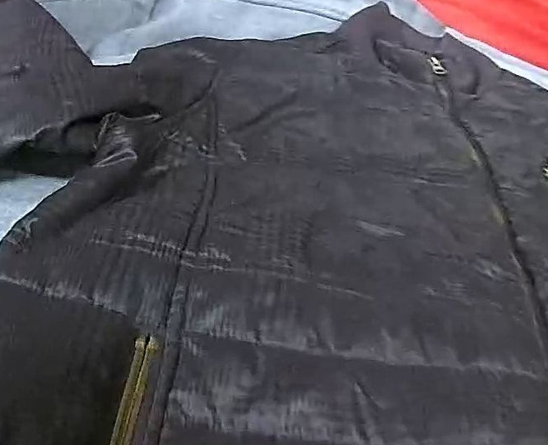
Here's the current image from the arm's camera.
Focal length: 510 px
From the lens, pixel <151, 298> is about 18.8 centimetres away.
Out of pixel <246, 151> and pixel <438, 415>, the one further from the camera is pixel <246, 151>.
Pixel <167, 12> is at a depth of 45.8 centimetres.
